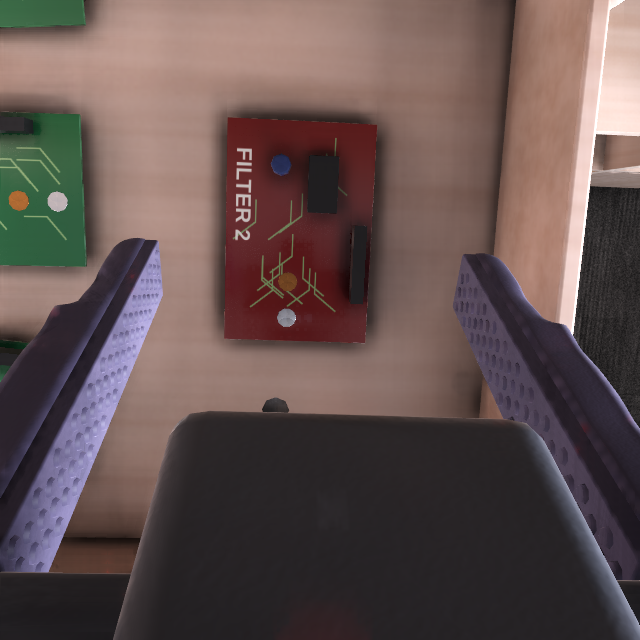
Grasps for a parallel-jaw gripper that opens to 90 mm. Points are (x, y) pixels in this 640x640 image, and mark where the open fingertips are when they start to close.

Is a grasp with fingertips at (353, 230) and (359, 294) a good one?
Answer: No

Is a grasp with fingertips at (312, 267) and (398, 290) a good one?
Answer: Yes

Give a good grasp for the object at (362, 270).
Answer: [[324, 262], [388, 263]]

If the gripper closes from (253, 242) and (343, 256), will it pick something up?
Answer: No

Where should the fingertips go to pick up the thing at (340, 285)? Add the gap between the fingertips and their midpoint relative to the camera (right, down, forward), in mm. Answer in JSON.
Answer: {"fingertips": [[201, 230], [396, 237]], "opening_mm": 82, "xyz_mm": [-8, -36, 258]}

